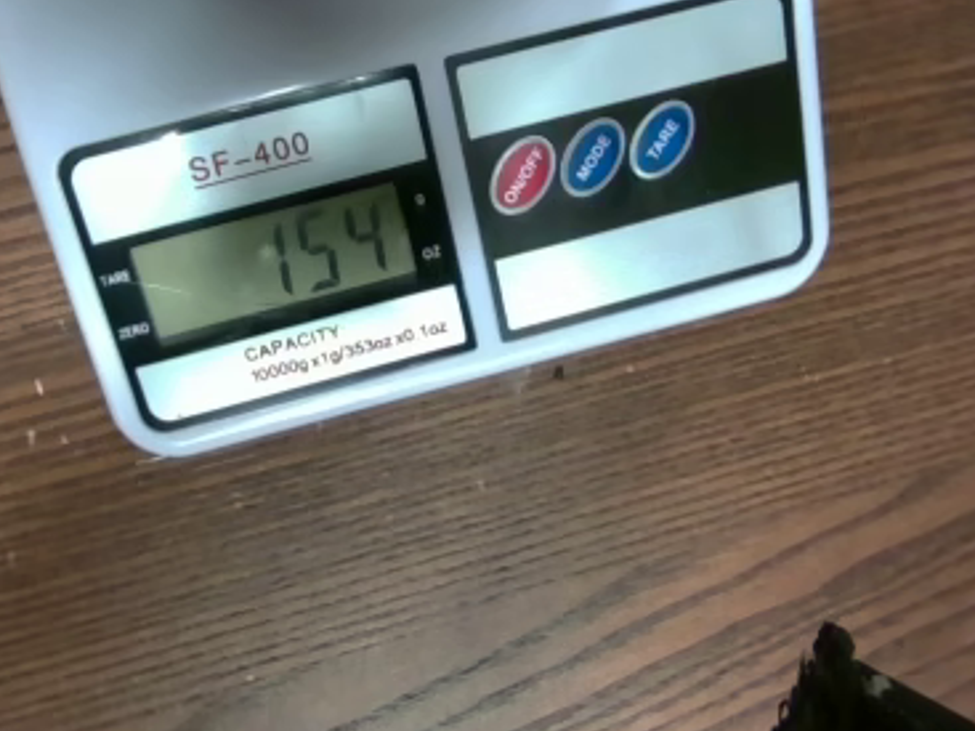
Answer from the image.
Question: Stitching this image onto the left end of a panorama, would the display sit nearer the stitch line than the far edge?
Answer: no

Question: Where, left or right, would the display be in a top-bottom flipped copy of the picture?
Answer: left

